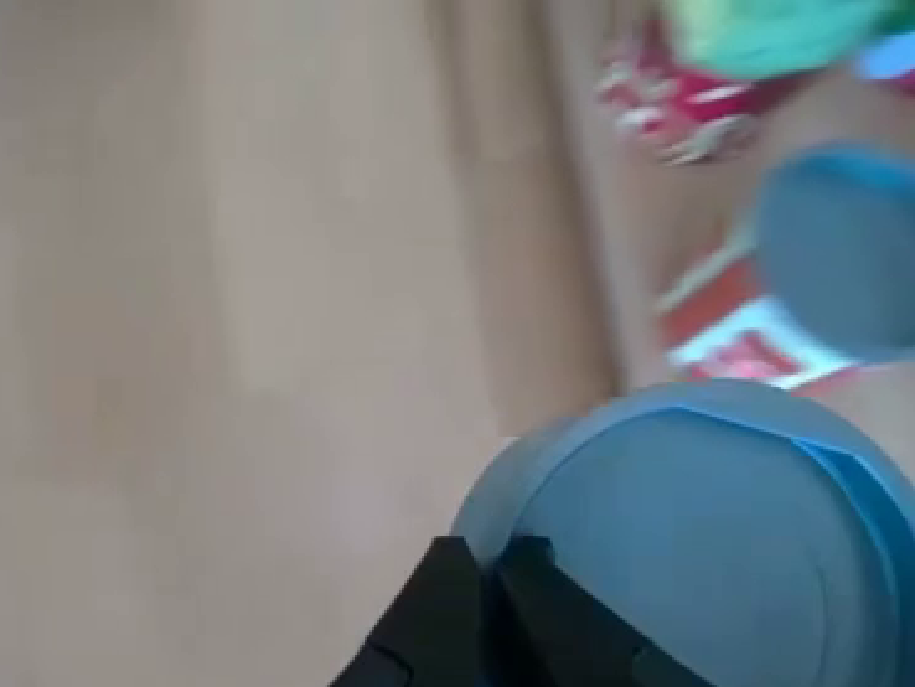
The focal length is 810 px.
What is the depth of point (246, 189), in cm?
31.3
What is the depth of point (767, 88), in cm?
24.3
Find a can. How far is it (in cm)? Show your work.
Pixel: (822, 296)
Endpoints: (780, 168), (837, 373)
Size in the image = √((837 − 780)² + (373 − 168)²) = 213 px
Actual size ≈ 6.0 cm
Distance from the camera = focal length × actual size / size in the image = 810 × 6.0 / 213 = 22.8 cm
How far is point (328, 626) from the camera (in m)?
0.287
